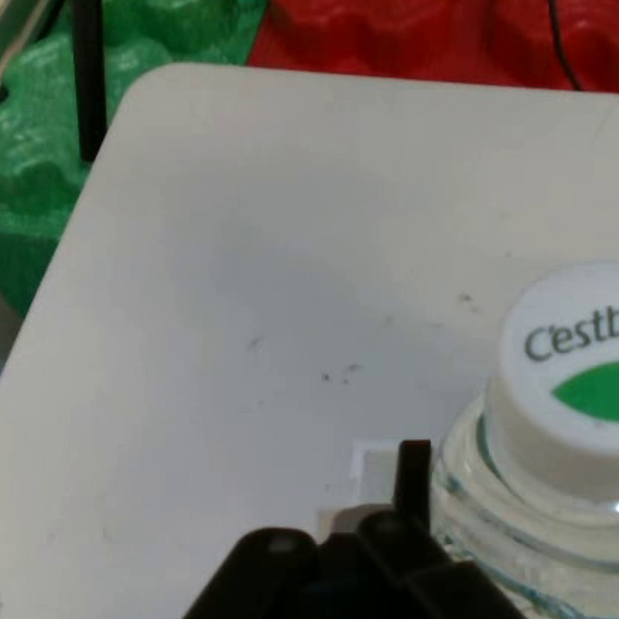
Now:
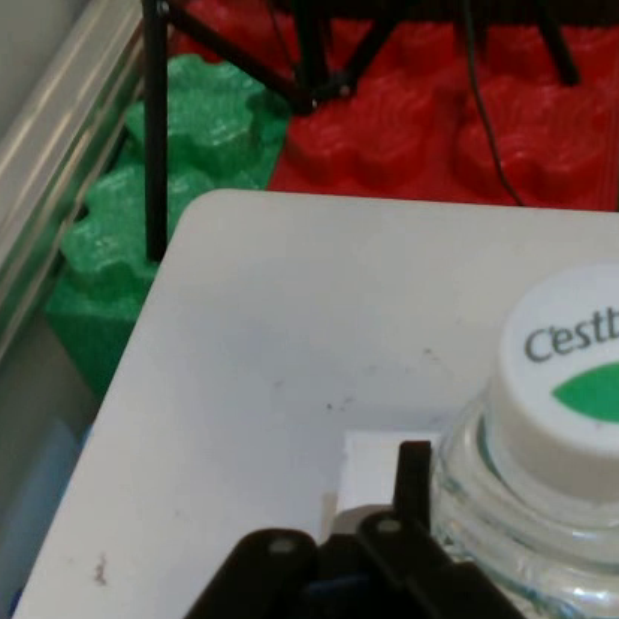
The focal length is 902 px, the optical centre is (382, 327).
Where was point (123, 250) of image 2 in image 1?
[51, 146]
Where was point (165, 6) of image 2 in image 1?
out of view
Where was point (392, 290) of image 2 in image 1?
[414, 210]
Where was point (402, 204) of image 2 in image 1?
[428, 87]
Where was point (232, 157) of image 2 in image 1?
[198, 25]
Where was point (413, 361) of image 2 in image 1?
[444, 313]
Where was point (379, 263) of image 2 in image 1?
[395, 172]
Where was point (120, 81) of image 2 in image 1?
out of view
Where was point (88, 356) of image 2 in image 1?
[17, 283]
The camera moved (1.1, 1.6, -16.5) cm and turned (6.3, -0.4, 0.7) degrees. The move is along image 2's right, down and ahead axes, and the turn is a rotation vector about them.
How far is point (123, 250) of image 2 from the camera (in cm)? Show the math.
Same point in image 1: (51, 146)
Lens distortion: small
With the camera's turn undone = (51, 146) rotated by (-6.3, 0.4, -0.7) degrees = (62, 252)
Parallax in x = 62 - 123 = -61 px
Pixels from centre = 62 - 382 = -320 px
Depth = (focal length * move right - pixels from centre * move ahead) / parallax = (902 * 1.1 - (-320) * (-16.5)) / (-61) = (992.2 - 5280) / (-61) = -4287.8 / (-61) = 70.3 cm
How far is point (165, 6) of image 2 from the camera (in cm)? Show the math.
Same point in image 1: out of view, so can't triangulate
Depth: about 60.4 cm
